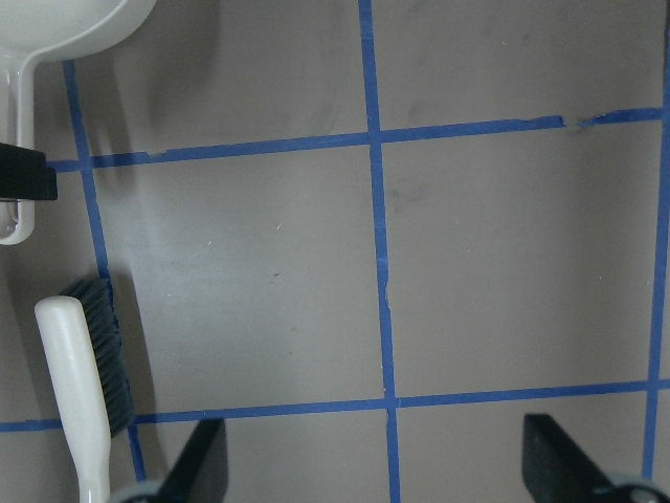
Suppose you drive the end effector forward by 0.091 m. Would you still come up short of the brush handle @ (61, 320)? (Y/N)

Y

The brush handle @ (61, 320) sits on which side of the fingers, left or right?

Left

